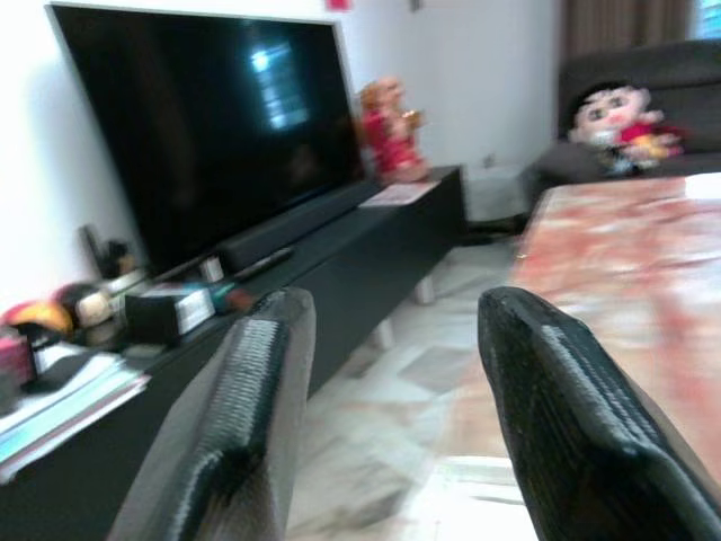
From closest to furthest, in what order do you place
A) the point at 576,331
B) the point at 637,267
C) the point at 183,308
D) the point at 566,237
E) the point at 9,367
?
the point at 576,331 → the point at 637,267 → the point at 566,237 → the point at 9,367 → the point at 183,308

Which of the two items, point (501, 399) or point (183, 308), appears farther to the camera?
point (183, 308)

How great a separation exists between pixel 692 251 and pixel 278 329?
21.38 inches

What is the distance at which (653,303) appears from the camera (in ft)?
1.319

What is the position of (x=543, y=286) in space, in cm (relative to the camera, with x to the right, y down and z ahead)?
(18.1, 1.9, 46.8)

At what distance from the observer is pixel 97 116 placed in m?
0.904

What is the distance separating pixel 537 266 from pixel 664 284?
0.123 meters

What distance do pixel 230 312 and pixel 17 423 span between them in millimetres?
388

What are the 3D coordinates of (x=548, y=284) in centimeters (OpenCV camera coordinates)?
(18.6, 1.7, 47.1)

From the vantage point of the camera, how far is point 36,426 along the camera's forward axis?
0.646m

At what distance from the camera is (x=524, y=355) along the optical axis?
0.075 metres

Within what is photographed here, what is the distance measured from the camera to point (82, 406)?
686 mm

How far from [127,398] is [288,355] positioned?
0.790 metres

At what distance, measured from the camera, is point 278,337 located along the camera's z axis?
2.73 inches

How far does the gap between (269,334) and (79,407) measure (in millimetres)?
770

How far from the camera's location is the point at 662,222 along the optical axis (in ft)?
1.862

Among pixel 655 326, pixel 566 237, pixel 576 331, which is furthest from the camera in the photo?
pixel 566 237

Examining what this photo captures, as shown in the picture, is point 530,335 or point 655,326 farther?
point 655,326

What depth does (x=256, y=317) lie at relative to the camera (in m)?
0.074

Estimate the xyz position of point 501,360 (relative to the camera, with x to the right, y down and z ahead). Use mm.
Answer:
(25, 17, 84)

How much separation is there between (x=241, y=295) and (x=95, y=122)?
449mm

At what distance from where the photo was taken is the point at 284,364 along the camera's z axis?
66mm

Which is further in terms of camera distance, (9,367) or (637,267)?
(9,367)
